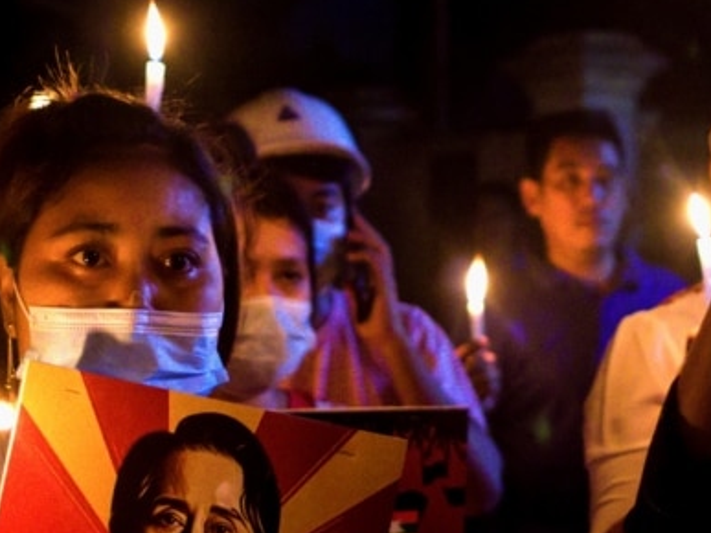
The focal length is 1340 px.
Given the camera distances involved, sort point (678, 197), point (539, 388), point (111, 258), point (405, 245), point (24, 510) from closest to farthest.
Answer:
point (24, 510), point (111, 258), point (539, 388), point (678, 197), point (405, 245)

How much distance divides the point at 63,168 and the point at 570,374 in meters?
3.48

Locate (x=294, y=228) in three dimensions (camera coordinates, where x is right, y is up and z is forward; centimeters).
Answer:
(-20, 12, 439)

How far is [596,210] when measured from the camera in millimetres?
6001

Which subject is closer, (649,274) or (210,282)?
(210,282)

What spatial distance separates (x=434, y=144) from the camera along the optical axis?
12.8 meters

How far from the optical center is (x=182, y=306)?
2536 millimetres

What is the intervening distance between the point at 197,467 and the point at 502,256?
6.51 m

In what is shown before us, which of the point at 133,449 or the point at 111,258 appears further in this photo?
the point at 111,258

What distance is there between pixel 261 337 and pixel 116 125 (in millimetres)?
1609

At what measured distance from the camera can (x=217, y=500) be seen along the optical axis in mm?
1981

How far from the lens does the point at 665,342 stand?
3.93m

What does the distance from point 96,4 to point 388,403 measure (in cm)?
698

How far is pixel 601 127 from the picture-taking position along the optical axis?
6096 mm

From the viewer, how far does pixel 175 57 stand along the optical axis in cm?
1458

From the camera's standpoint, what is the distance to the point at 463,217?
12485 mm

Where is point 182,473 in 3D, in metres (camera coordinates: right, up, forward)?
(-0.26, -0.30, 1.99)

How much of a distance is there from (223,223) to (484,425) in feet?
7.41

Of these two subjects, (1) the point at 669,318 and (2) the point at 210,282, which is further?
(1) the point at 669,318

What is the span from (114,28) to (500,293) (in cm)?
774

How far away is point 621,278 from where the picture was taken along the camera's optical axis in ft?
19.8

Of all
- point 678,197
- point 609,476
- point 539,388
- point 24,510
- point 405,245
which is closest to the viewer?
point 24,510

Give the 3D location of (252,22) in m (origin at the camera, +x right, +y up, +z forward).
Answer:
(-1.20, 2.84, 15.55)
